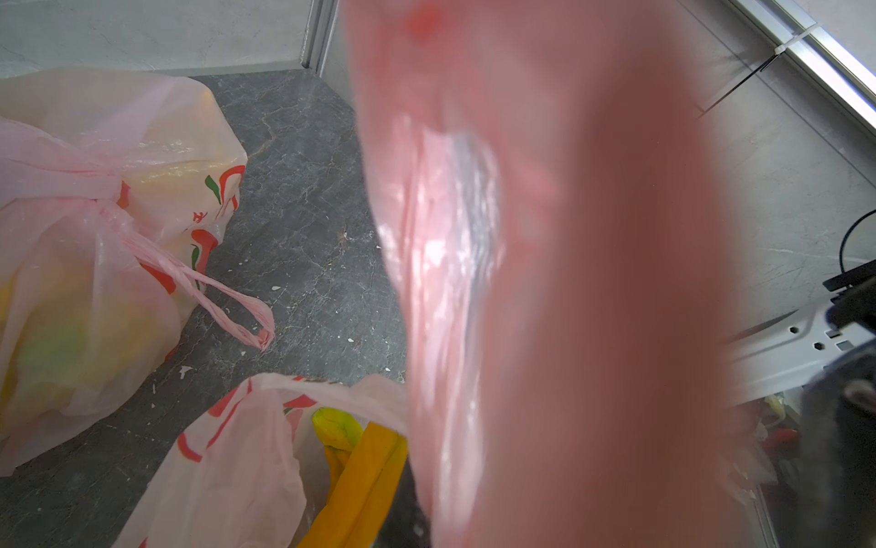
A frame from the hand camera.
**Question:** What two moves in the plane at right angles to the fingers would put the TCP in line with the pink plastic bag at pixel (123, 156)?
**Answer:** Move 21.8cm left and 5.3cm up.

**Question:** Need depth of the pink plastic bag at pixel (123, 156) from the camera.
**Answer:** I'd estimate 21.2cm.

